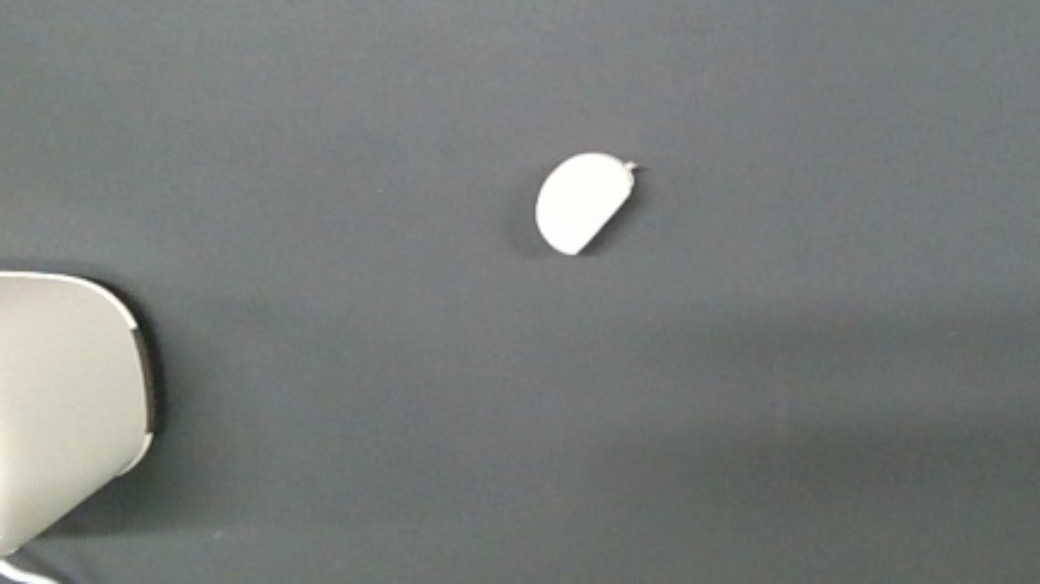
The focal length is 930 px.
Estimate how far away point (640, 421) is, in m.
0.608
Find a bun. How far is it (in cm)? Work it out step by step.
Location: (580, 205)
Endpoints: (543, 239), (616, 157)
Size in pixels = √((616 - 543)² + (239 - 157)²) = 110 px
Physical size ≈ 6.6 cm
Depth = focal length · physical size / size in pixels = 930 · 6.6 / 110 = 55.8 cm
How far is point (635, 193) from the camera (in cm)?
57.2
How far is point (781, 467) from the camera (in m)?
0.616
